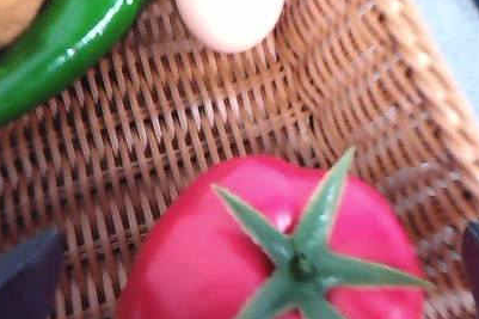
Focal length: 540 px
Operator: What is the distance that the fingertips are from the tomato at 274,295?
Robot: 12 millimeters.
